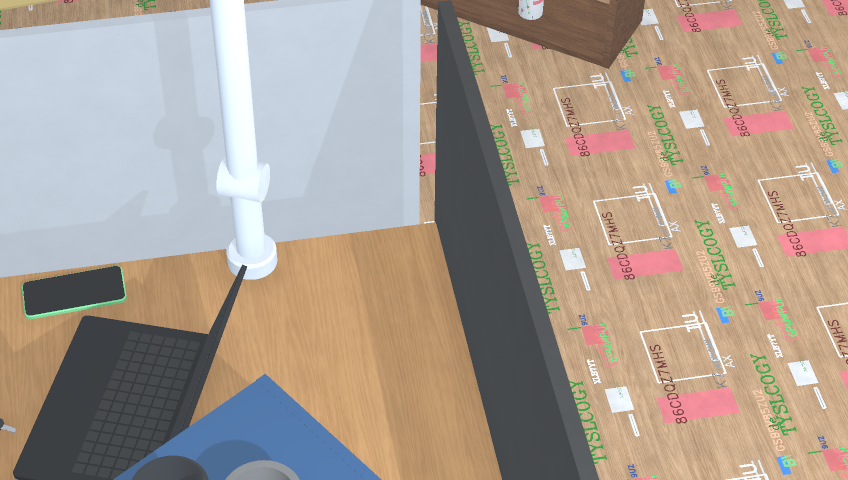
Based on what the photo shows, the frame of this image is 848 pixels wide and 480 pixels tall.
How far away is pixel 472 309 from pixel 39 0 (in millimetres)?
2129

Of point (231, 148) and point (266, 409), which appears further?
point (231, 148)

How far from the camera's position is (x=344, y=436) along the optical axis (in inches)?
89.74

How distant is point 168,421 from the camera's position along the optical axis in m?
2.28

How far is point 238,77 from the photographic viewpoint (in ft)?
7.23

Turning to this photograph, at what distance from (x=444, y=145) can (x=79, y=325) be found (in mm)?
623

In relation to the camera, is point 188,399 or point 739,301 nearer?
point 188,399

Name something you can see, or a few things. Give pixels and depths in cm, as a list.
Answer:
- laptop (119,396): 231.0 cm

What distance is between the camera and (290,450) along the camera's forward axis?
1.90 metres

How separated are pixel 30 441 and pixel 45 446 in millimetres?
25

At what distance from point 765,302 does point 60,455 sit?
1670mm

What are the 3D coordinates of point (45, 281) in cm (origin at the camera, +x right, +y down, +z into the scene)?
(-59.6, 6.5, 246.9)

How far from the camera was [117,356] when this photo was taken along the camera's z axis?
7.751 ft

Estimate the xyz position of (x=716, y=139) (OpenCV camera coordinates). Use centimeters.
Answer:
(68.6, -23.6, 368.1)

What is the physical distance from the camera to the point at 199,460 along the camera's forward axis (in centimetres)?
188.5

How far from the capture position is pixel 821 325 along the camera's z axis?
10.812 feet

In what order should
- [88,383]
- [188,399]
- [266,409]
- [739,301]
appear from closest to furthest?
[266,409]
[188,399]
[88,383]
[739,301]

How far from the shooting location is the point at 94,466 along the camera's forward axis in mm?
2225
